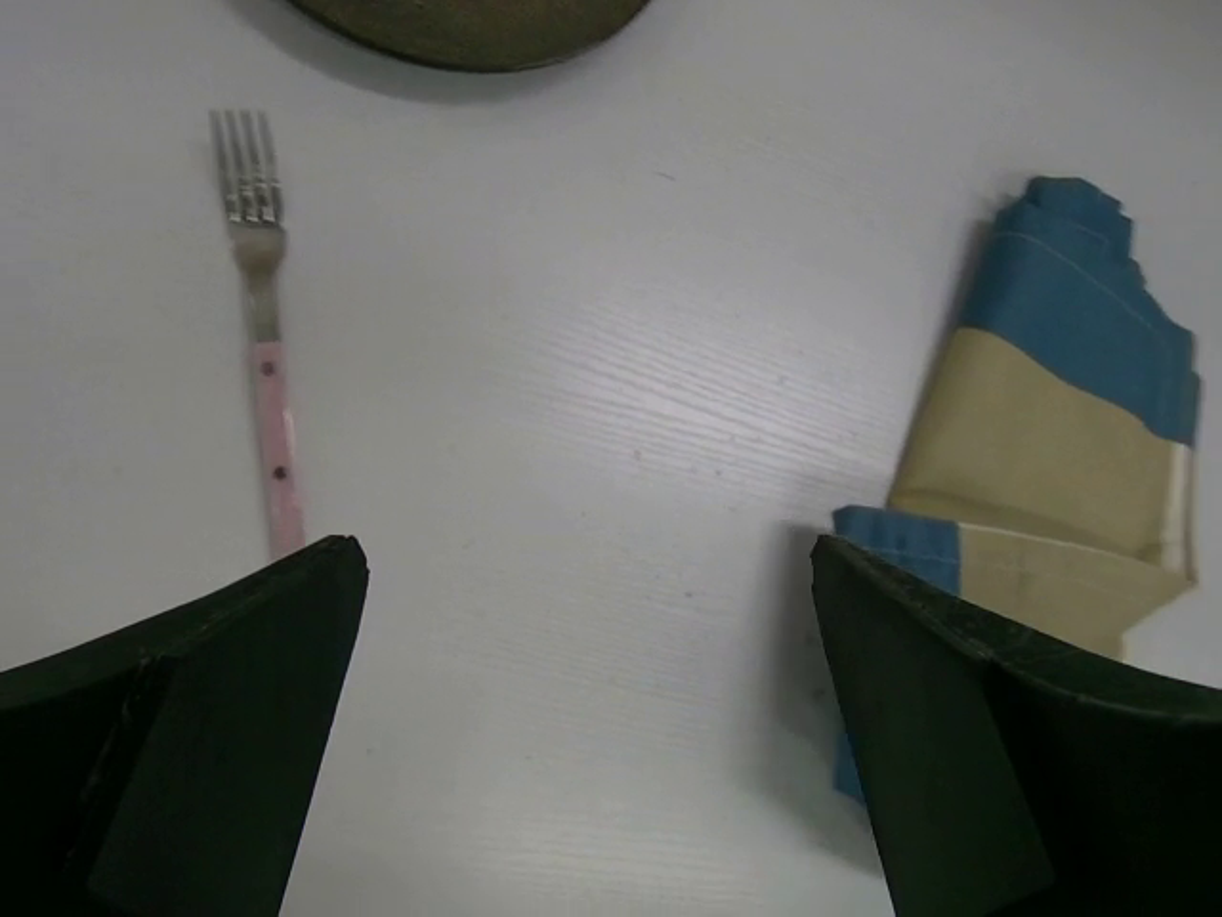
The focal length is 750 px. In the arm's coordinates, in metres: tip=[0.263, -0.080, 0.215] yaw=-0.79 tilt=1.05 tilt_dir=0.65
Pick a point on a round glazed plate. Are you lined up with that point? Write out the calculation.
Round glazed plate: at (485, 37)
Spot straight below the gripper: (504, 567)
Gap right in the picture ≈ -0.015 m
Gap up in the picture ≈ 0.250 m
Picture right, in the arm's axes = (cos(yaw), sin(yaw)) = (cos(-0.79), sin(-0.79)) = (0.704, -0.710)
Picture up, in the arm's axes = (-sin(yaw), cos(yaw)) = (0.710, 0.704)
Move = gap right · picture right + gap up · picture up = -0.015 · (0.704, -0.710) + 0.250 · (0.710, 0.704) = (0.167, 0.187) m
Target = tip + move = (0.263, -0.080) + (0.167, 0.187) = (0.430, 0.107) m
Distance to move = √(0.167² + 0.187²) = 0.251 m
Lined up (within 0.02 m)? 0.251 ≥ 0.02, so no
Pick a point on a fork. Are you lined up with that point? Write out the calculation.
Fork: at (243, 148)
Spot straight below the gripper: (504, 567)
Gap right in the picture ≈ -0.120 m
Gap up in the picture ≈ 0.187 m
Picture right, in the arm's axes = (cos(yaw), sin(yaw)) = (cos(-0.79), sin(-0.79)) = (0.704, -0.710)
Picture up, in the arm's axes = (-sin(yaw), cos(yaw)) = (0.710, 0.704)
Move = gap right · picture right + gap up · picture up = -0.120 · (0.704, -0.710) + 0.187 · (0.710, 0.704) = (0.048, 0.217) m
Target = tip + move = (0.263, -0.080) + (0.048, 0.217) = (0.311, 0.137) m
Distance to move = √(0.048² + 0.217²) = 0.222 m
Lined up (within 0.02 m)? 0.222 ≥ 0.02, so no
